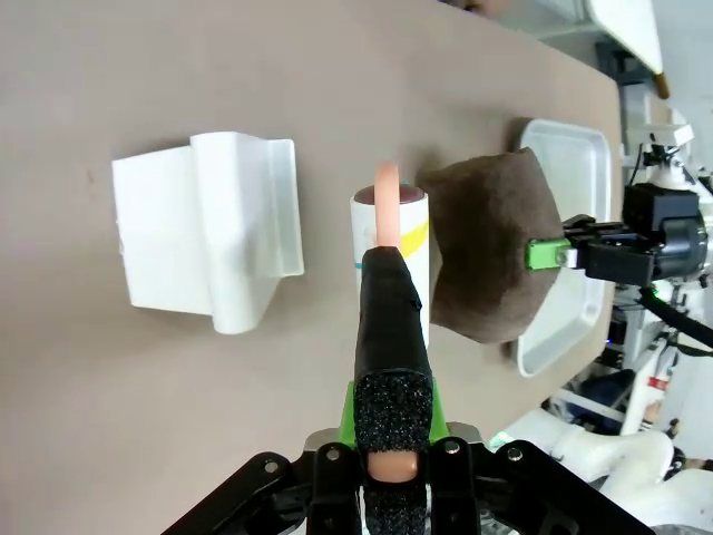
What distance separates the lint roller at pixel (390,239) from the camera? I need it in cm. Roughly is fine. 18 centimetres from the camera.
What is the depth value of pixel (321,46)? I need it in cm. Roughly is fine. It's 31 centimetres away.
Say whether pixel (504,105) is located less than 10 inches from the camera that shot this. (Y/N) N
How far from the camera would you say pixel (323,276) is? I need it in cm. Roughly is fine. It's roughly 35 centimetres from the lens.
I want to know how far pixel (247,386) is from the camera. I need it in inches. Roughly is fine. 13 inches.
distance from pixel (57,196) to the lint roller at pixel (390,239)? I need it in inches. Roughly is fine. Straight line: 9 inches.
